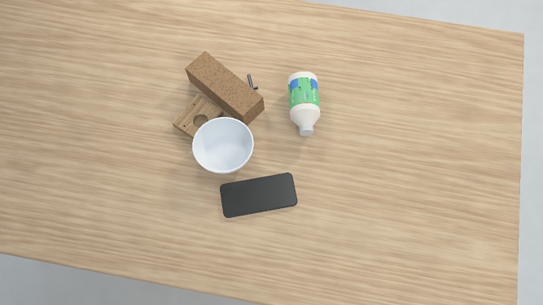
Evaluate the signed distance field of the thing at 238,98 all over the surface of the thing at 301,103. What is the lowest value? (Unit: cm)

5.7 centimeters

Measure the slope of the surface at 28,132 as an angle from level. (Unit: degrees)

0 degrees

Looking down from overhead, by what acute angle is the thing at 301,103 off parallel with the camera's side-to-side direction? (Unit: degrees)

88 degrees

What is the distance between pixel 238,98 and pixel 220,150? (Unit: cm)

12.5 centimeters

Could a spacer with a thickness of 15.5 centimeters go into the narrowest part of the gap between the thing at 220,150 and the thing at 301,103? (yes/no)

no

